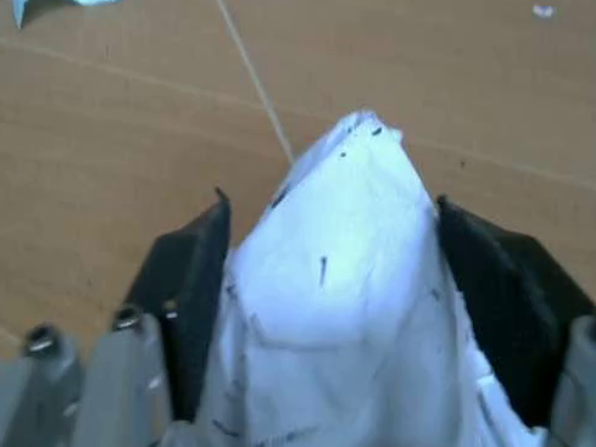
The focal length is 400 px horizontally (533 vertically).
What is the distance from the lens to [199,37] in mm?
293

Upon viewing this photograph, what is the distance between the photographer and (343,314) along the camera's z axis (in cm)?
12.4

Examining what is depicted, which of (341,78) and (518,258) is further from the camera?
(341,78)

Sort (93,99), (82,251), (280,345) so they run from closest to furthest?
(280,345) → (82,251) → (93,99)

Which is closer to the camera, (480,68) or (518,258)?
(518,258)

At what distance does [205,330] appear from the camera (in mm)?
106

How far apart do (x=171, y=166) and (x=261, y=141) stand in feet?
0.187

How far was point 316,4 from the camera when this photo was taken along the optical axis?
0.296 meters

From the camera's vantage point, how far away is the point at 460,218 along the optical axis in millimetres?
123

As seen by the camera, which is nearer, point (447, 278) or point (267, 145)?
point (447, 278)

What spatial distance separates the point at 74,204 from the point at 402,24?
9.23 inches

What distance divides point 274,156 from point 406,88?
91 millimetres

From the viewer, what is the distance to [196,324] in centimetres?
9.8

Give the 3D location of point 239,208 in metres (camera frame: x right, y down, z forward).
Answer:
(-0.033, -0.006, 0.223)

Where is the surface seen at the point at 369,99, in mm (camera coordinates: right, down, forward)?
(46, -59, 250)

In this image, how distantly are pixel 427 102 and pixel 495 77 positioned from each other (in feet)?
0.153

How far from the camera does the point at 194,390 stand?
0.094 m

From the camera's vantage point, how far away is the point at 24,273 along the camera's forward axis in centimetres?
22.0

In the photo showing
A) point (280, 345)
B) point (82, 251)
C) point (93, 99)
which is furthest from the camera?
point (93, 99)

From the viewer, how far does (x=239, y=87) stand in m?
0.266

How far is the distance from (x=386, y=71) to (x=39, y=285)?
0.230 meters

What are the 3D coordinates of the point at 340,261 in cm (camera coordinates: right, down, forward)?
(1.4, 0.9, 12.9)

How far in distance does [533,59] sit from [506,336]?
0.680ft
